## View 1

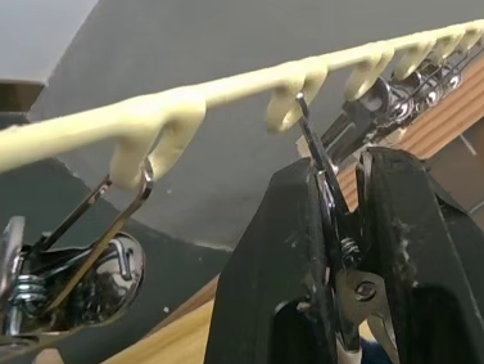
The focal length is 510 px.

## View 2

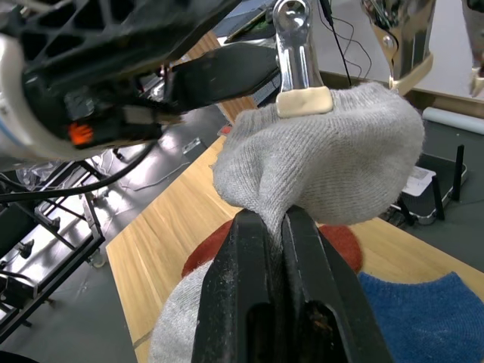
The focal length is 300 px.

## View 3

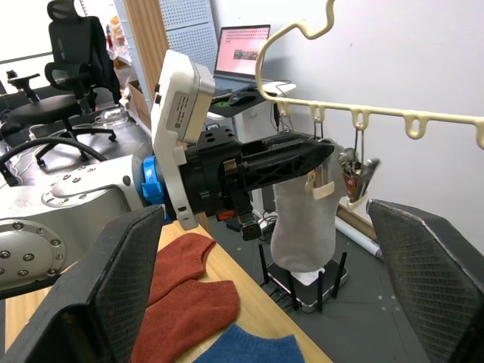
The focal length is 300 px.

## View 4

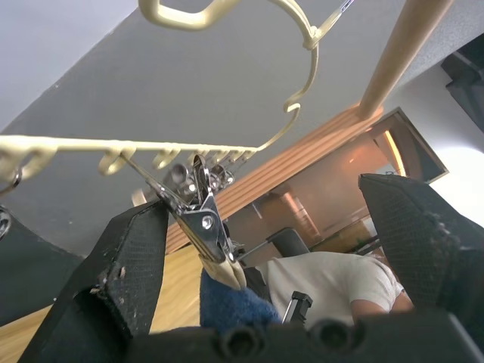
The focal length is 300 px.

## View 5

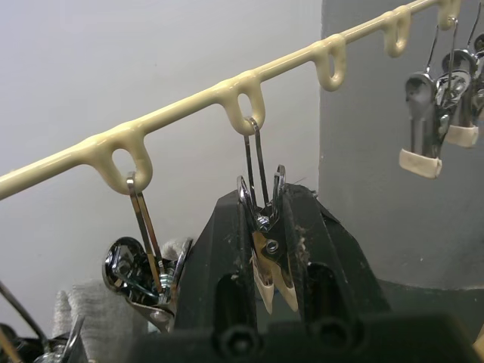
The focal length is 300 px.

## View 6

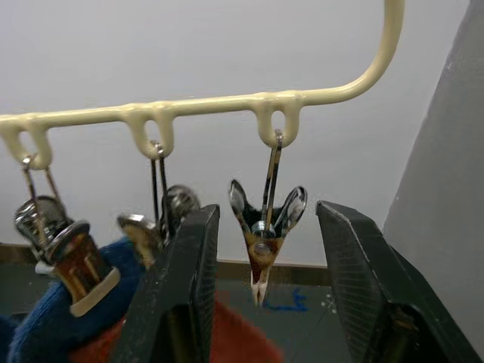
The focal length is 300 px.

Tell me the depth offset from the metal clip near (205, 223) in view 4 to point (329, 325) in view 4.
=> approx. -5.2 centimeters
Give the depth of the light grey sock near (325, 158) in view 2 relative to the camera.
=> approx. 9.2 centimeters
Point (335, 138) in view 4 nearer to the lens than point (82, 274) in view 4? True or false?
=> false
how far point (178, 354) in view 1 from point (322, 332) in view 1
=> approx. 30.2 centimeters
